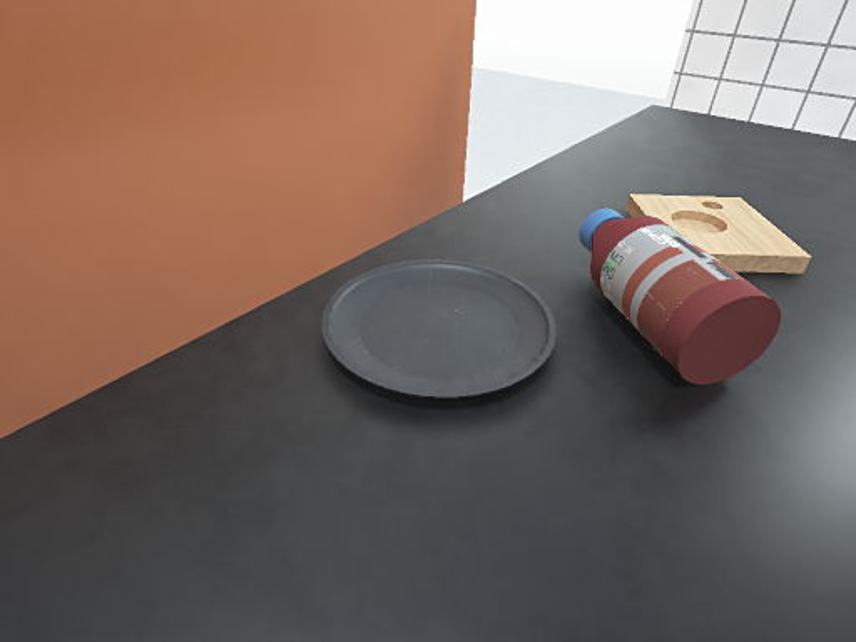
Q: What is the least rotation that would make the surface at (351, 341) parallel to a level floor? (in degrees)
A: around 16°
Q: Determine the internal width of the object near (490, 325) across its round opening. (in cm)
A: around 12.4 cm
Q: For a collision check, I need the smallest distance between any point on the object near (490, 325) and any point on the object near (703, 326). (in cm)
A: around 3.5 cm
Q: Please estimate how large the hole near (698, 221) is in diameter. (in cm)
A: around 4.0 cm
